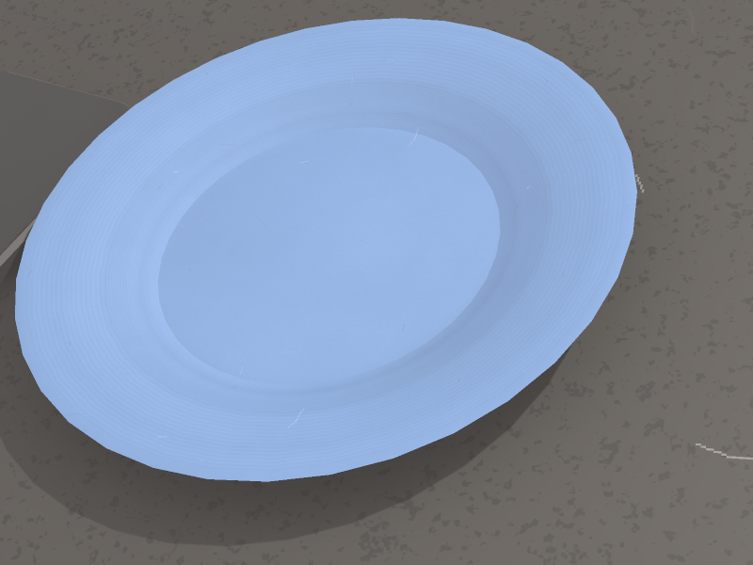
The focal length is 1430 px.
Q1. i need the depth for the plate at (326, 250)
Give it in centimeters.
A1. 40.4

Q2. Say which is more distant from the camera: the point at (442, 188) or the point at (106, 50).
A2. point at (106, 50)

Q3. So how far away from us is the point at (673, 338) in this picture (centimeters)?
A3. 36.1

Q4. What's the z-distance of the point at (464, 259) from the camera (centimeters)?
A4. 39.0

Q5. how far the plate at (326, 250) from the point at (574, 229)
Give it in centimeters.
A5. 7.2

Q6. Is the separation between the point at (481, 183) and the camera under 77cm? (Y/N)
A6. Y

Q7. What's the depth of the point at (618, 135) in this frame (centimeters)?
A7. 39.3

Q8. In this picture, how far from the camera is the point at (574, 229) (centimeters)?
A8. 37.7

